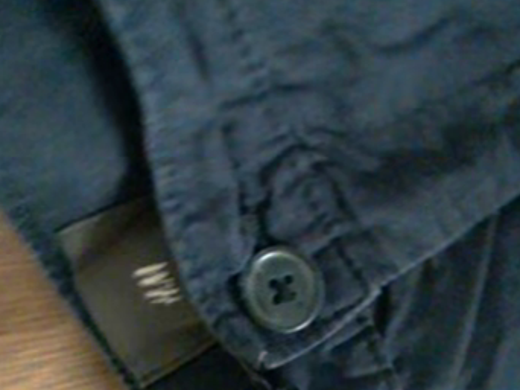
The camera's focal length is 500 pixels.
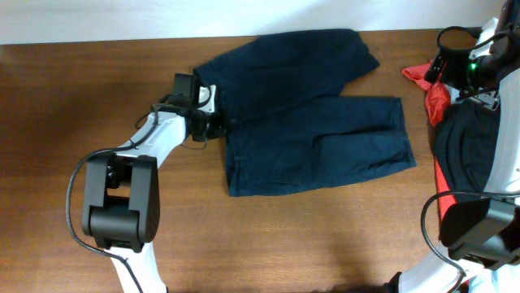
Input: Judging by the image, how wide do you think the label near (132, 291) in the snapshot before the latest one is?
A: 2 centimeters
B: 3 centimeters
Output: A: 2 centimeters
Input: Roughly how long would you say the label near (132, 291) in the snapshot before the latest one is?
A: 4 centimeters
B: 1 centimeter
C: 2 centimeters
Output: A: 4 centimeters
